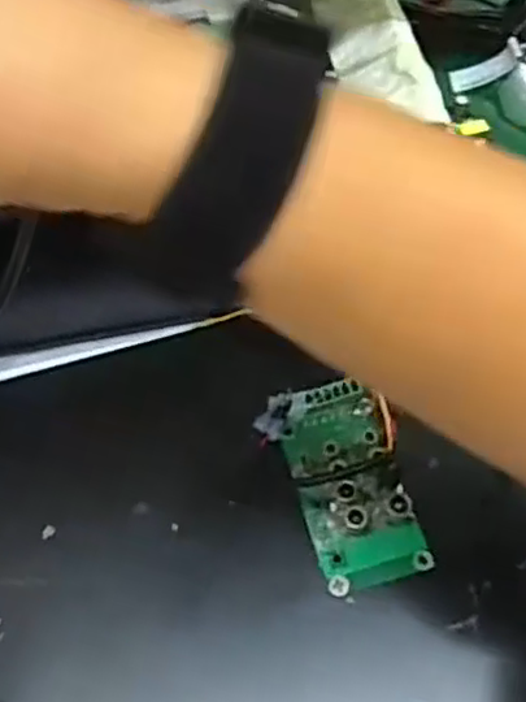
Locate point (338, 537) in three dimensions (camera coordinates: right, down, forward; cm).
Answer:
(2.8, 7.0, 31.2)

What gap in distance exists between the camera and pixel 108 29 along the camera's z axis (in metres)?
0.137

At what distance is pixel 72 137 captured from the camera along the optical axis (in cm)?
13.6

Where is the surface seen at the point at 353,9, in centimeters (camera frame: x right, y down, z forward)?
(5.6, -21.0, 48.7)

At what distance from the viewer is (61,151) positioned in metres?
0.137

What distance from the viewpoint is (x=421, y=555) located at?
0.307 meters

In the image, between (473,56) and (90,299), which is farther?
(473,56)

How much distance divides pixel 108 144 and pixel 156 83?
0.045ft

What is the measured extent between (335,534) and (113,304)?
0.602 feet

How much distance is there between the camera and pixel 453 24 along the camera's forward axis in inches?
20.72

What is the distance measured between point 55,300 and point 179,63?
0.288 meters

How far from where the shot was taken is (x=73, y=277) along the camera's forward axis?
414mm

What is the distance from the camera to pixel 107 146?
13.9 centimetres

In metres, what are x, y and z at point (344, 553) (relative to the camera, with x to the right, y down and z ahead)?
(0.030, 0.075, 0.309)

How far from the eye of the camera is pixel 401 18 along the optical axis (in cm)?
47.6

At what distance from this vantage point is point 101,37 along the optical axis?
13.7 centimetres

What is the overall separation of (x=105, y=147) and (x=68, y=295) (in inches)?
11.26

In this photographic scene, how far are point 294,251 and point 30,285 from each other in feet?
0.891

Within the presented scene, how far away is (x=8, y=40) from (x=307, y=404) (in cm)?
21.6
